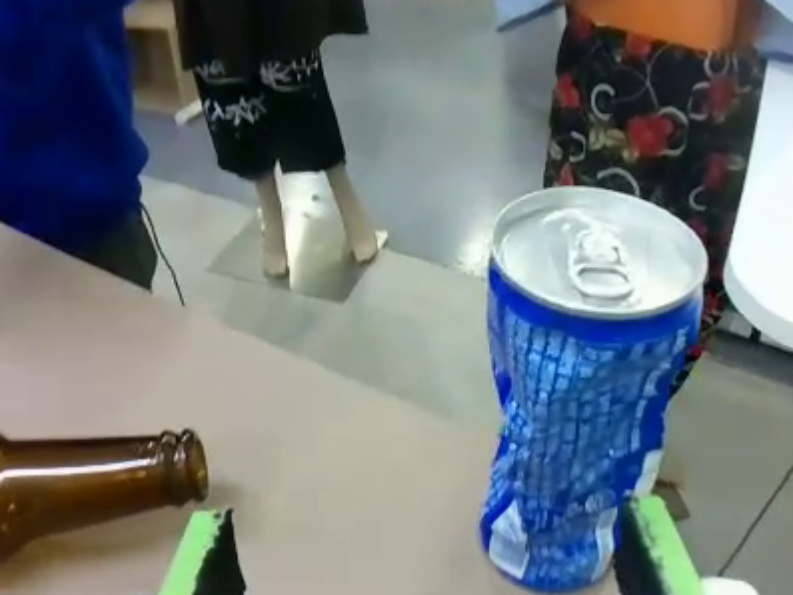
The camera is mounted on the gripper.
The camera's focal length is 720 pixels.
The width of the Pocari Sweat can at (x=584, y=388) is 4.7 cm.
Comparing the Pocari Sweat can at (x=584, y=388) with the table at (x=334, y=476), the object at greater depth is the table.
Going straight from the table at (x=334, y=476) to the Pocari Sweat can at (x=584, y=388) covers 13.6 cm.
